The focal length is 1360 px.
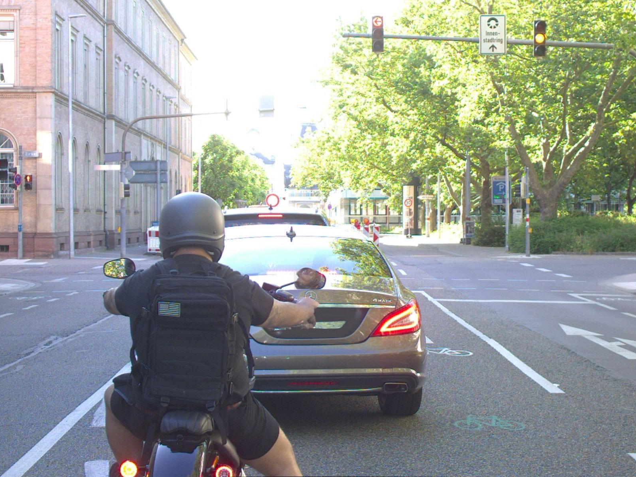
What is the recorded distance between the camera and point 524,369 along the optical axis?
13.7 m

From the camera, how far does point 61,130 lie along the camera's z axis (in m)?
48.3

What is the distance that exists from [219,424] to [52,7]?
4514 cm

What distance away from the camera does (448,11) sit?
52.7m

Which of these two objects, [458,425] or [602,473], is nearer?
[602,473]

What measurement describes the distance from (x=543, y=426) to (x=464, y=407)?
1.05 meters

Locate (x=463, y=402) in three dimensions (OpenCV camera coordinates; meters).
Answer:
(1.19, 1.33, 11.16)

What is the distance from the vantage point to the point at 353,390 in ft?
30.0

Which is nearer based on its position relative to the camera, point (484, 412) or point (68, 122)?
point (484, 412)

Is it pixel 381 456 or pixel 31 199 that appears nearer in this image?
pixel 381 456

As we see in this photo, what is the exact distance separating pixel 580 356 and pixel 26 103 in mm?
36329

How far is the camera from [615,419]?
410 inches

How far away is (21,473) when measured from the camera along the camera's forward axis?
26.7 feet

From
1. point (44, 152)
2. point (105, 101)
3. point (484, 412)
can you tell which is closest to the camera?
point (484, 412)

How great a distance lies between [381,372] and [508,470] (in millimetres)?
1279

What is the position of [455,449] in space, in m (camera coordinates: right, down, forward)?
(0.90, 1.38, 8.97)

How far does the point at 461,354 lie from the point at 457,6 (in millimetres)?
39506

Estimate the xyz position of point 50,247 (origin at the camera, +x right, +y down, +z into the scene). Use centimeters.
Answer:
(-949, 32, 4831)

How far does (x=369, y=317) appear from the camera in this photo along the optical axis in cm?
926

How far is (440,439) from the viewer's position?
9.37 m

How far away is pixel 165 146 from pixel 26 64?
88.6ft

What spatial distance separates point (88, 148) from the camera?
53823mm

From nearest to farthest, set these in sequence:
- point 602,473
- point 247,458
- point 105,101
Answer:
point 247,458
point 602,473
point 105,101
